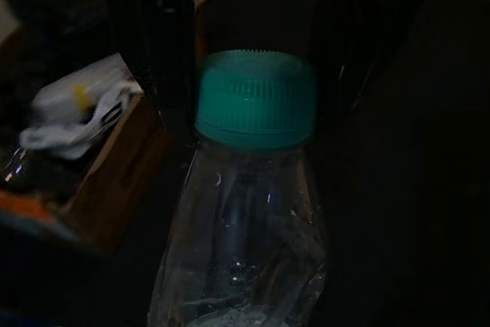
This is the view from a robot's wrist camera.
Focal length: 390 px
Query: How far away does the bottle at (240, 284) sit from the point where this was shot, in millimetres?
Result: ~110 mm.
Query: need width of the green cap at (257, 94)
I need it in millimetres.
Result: ~25 mm.
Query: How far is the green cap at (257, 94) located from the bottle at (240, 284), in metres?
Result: ~0.056 m.
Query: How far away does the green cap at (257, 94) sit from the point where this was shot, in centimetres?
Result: ~7.8 cm.
